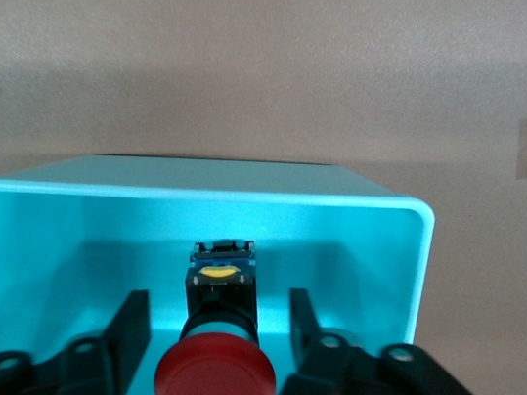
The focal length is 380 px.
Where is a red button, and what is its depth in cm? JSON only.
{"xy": [208, 363], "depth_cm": 11.3}
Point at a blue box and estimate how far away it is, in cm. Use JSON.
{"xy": [57, 239], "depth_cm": 16.7}
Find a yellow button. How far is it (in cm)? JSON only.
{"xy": [213, 272], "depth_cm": 15.2}
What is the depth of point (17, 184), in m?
0.11
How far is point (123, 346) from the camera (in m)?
0.12
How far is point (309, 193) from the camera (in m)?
0.12
